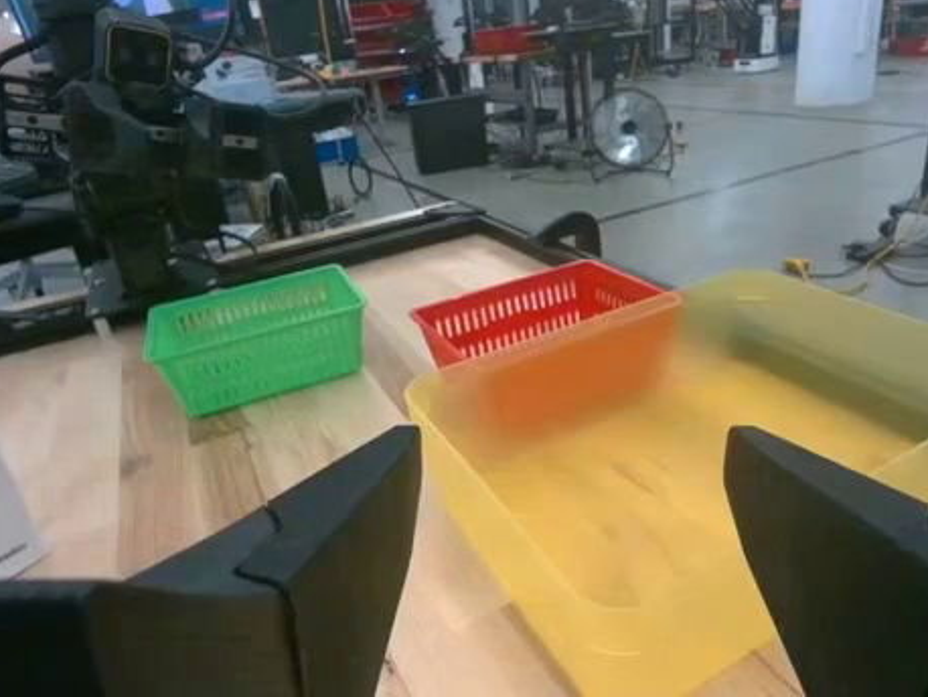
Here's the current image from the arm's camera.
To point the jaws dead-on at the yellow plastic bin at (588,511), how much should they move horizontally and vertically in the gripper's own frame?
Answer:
2.8 cm right; 14.8 cm down
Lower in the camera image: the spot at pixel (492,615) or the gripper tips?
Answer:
the spot at pixel (492,615)
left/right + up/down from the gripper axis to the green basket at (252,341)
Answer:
19.4 cm left; 10.9 cm down
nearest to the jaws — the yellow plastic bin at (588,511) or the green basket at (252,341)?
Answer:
yellow plastic bin
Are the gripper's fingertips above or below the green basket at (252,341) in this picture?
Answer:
below
